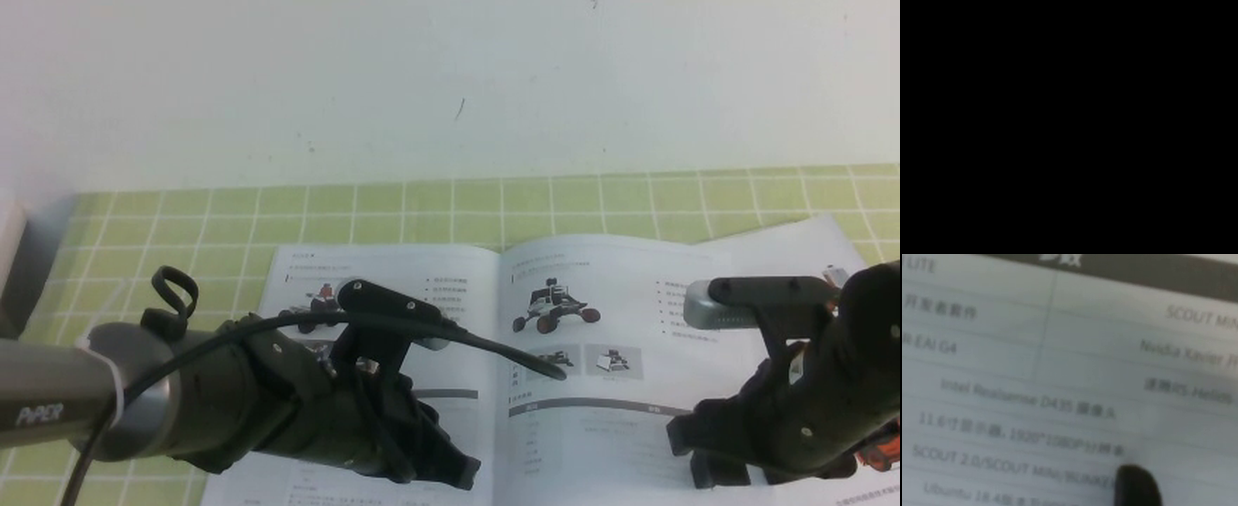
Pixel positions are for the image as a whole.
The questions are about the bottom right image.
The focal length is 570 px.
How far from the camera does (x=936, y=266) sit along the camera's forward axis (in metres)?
0.125

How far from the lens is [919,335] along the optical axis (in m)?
0.127

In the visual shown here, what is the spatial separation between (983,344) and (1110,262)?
33 mm

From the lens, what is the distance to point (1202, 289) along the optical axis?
0.409 feet

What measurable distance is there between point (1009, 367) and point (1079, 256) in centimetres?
2.9

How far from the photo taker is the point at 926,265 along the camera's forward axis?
125mm

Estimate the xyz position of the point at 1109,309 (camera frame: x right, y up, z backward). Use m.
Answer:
(0.009, 0.016, -0.126)

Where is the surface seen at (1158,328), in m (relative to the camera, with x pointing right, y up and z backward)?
(0.020, 0.011, -0.126)

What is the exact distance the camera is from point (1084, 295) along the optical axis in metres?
0.125

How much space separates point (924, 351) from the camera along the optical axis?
0.127 metres

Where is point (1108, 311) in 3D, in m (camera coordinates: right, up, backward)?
(0.008, 0.015, -0.126)

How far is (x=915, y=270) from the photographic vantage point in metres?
0.125

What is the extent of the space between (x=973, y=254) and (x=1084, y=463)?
5.3 cm

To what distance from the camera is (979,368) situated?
128mm

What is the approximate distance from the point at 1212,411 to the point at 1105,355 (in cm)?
2.7

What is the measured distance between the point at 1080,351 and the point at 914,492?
0.051m

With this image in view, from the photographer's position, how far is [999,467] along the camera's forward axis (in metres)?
0.131

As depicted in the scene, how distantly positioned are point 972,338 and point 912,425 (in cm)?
2.5
